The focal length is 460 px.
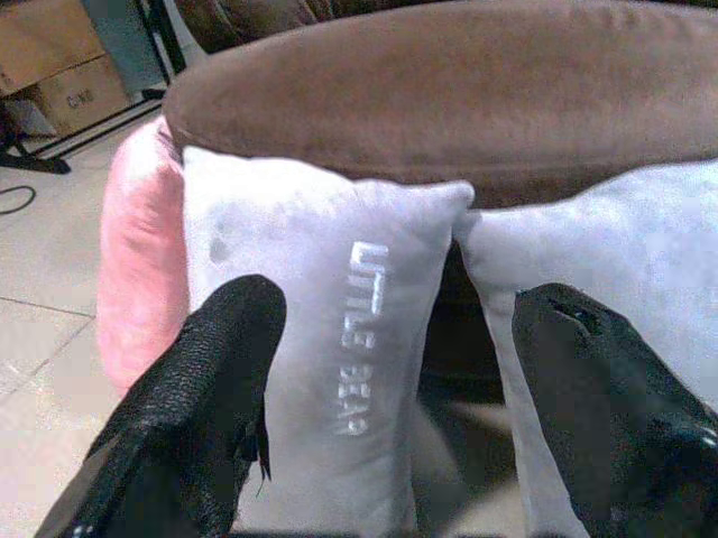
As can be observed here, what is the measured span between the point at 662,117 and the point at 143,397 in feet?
1.321

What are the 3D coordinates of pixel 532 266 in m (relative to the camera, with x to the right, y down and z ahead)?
(0.114, -0.002, 0.310)

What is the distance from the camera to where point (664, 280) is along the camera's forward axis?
0.928 ft

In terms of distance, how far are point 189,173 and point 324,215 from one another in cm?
16.6

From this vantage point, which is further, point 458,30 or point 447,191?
point 458,30

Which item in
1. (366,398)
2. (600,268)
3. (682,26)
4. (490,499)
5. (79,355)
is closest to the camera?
(600,268)

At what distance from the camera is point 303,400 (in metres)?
0.350

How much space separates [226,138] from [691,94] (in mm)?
403

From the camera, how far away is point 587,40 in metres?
0.395

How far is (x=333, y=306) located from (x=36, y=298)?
2.963ft

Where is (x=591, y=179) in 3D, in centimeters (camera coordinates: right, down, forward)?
(17.4, -6.8, 34.9)

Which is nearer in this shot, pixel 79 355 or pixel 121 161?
pixel 121 161

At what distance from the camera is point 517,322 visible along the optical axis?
0.341 ft

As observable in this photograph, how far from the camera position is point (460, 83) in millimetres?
381

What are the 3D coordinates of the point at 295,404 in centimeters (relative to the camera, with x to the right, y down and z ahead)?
(-5.2, 10.4, 35.2)

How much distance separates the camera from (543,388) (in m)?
0.090

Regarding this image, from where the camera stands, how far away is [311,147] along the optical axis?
0.408 metres

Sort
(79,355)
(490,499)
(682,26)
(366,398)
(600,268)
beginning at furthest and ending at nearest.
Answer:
(79,355)
(490,499)
(682,26)
(366,398)
(600,268)

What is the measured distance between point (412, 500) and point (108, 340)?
18.18 inches

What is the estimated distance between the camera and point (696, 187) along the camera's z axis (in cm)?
30.1

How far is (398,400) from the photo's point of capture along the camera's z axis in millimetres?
371

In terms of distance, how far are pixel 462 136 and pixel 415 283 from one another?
0.128 meters
